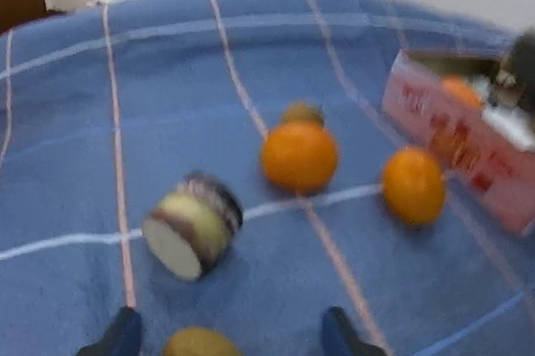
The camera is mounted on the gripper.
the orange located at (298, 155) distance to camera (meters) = 0.16
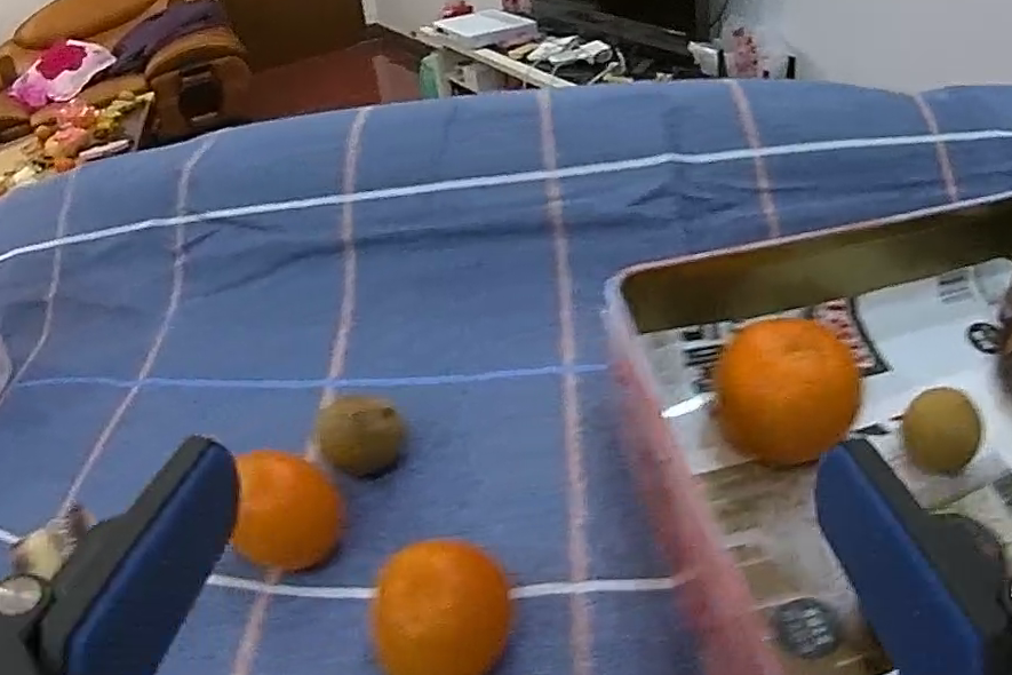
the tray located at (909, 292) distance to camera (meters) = 0.25
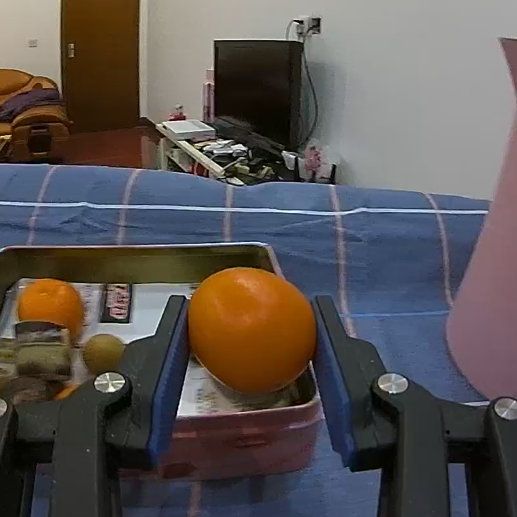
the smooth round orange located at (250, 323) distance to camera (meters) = 0.10
